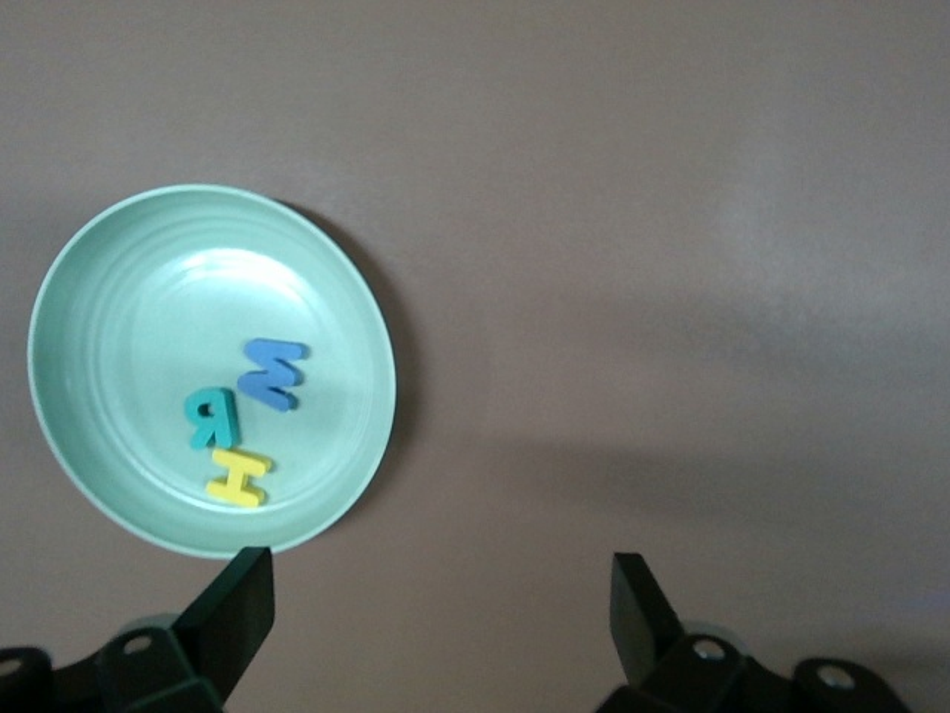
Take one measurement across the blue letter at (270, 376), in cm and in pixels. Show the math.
True span ~ 3.7 cm
Endpoints: (264, 405), (278, 341)
Apparent span = sqrt((278 - 264)**2 + (405 - 341)**2) = 66 px
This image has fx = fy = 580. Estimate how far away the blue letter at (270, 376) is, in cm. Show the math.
Distance = focal length * true span / apparent span = 580 * 3.7 / 66 = 32.5 cm
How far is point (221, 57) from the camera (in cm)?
29.9
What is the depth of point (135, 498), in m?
0.327
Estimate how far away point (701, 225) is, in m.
0.299
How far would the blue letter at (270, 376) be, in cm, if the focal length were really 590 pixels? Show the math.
Distance = focal length * true span / apparent span = 590 * 3.7 / 66 = 33.1 cm
